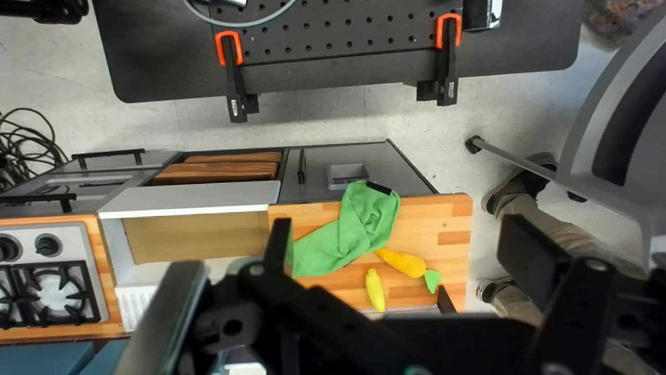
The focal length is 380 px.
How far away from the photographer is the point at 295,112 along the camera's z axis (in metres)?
1.220

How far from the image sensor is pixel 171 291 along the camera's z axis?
10.1 centimetres

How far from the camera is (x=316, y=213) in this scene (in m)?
0.735

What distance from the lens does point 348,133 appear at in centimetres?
124.7

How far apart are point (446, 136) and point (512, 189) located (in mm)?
273

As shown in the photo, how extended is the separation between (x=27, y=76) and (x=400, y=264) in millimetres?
1235

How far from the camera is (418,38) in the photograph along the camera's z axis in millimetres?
575

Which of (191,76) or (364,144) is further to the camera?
(364,144)

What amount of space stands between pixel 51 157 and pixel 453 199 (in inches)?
49.51

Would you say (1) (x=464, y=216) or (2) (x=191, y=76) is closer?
(2) (x=191, y=76)

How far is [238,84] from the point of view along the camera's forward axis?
0.581 meters

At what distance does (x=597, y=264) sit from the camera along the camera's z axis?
0.117 m

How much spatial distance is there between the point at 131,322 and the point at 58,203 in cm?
28.8

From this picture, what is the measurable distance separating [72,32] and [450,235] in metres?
1.197

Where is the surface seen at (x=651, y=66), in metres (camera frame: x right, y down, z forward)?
(0.524, -0.198, 0.628)

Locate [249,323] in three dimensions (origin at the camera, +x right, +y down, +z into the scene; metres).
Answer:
(-0.025, 0.041, 0.114)

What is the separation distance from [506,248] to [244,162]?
3.162 feet

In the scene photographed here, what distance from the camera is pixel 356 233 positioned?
2.311ft

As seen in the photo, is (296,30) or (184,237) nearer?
(296,30)

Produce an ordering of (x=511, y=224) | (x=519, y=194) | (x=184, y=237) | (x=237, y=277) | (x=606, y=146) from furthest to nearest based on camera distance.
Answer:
(x=519, y=194), (x=184, y=237), (x=606, y=146), (x=511, y=224), (x=237, y=277)

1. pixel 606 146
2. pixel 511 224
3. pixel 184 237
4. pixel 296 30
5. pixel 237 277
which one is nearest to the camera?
pixel 237 277

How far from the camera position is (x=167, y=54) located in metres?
0.585

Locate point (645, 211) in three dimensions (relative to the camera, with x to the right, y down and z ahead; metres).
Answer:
(0.454, 0.035, 0.552)
